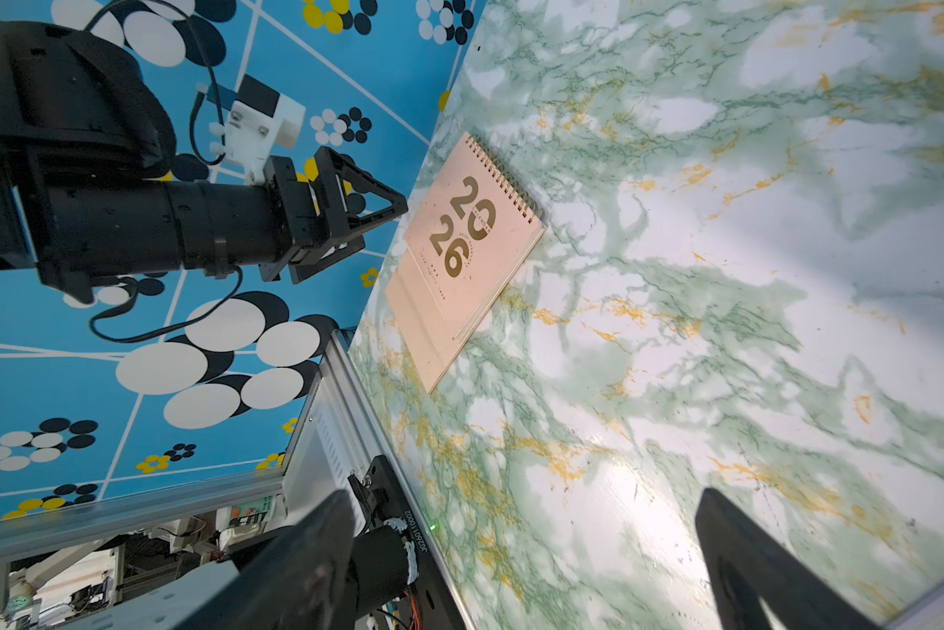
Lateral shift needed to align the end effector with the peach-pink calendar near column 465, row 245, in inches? 2.0 in left, more or less.
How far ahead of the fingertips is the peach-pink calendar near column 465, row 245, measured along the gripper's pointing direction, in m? I'd say 0.268 m.
